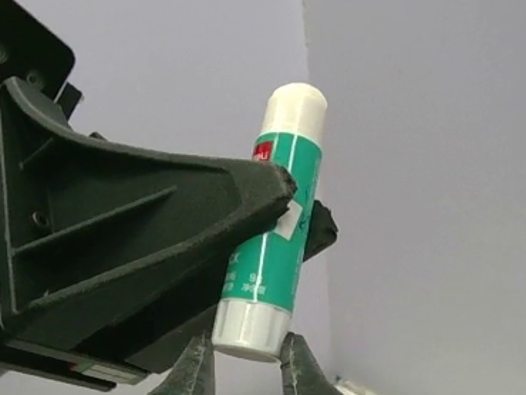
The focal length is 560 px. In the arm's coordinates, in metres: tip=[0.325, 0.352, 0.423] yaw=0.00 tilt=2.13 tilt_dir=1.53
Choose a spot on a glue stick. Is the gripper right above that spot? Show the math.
Glue stick: pixel (253, 316)
Where the gripper would land: (256, 349)
Error right in the image ~ 0.001 m
Error up in the image ~ -0.007 m, ignoring height (the point only appears above the landing spot because of the viewpoint)
Image right, in the arm's axes = (cos(yaw), sin(yaw)) = (cos(0.00), sin(0.00)) = (1.000, 0.000)
Image up, in the arm's axes = (-sin(yaw), cos(yaw)) = (0.000, 1.000)
Move = error right * image right + error up * image up = 0.001 * (1.000, 0.000) + (-0.007) * (0.000, 1.000) = (0.001, -0.007) m
Target = tip + move = (0.325, 0.352) + (0.001, -0.007) = (0.326, 0.345) m
Distance to move = sqrt(0.001**2 + (-0.007)**2) = 0.007 m
Lined up (within 0.02 m)? 0.007 < 0.02, so yes
